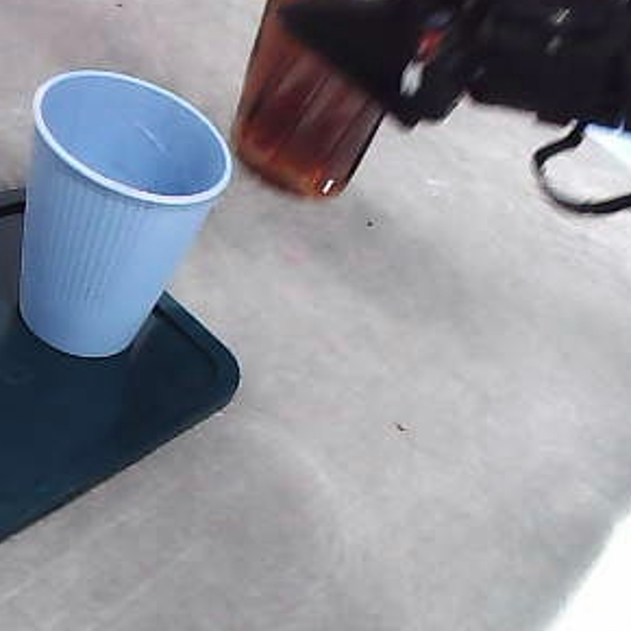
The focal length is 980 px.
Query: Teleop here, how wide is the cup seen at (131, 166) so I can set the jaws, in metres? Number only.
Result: 0.074
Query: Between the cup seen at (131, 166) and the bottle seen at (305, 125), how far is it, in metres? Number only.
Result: 0.140
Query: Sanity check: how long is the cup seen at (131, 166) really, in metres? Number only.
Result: 0.124
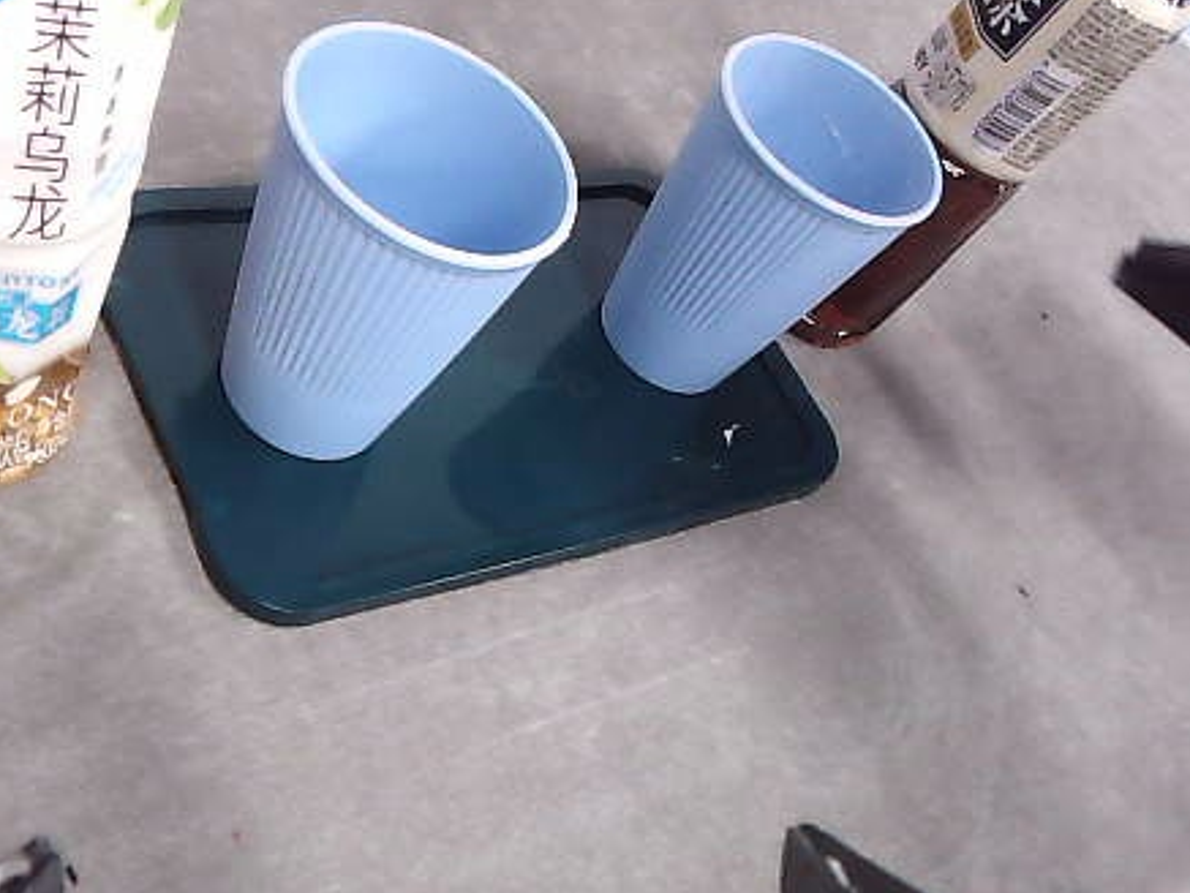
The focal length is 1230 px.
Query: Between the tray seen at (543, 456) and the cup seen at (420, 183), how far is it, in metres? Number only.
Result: 0.108
